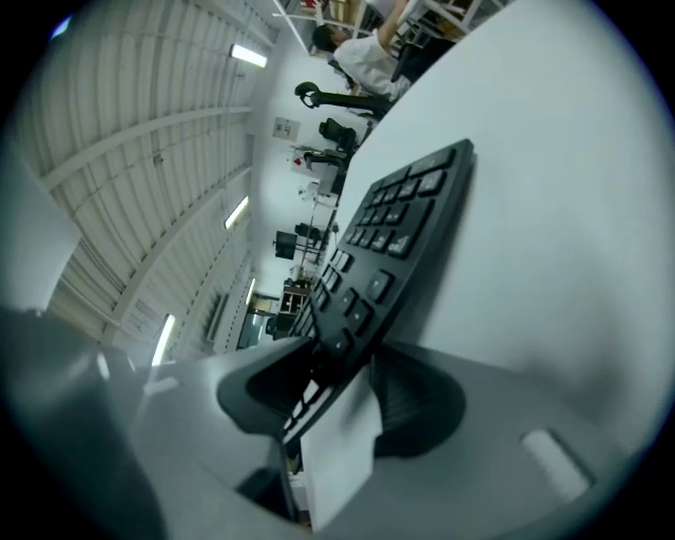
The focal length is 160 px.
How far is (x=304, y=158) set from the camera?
2.423m

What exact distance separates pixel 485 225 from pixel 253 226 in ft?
19.346

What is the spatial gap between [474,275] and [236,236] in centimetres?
511.4

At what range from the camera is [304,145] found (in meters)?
3.156

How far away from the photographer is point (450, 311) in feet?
0.324

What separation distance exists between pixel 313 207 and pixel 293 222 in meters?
1.626

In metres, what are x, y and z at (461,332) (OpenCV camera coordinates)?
(0.089, 0.050, 0.095)

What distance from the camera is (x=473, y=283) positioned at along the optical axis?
9.5 centimetres

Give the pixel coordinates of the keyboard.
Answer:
[406, 232]

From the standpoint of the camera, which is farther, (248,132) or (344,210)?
(248,132)

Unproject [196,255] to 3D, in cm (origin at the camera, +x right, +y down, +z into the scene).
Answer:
(-290.4, -17.5, 260.8)

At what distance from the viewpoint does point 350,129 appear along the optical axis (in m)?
2.582

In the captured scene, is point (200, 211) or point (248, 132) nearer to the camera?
point (200, 211)

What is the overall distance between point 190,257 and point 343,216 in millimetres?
3512

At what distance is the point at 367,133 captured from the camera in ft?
9.508

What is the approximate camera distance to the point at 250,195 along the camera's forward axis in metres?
4.222

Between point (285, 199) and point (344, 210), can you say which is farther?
point (285, 199)

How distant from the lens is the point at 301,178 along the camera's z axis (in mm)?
3825
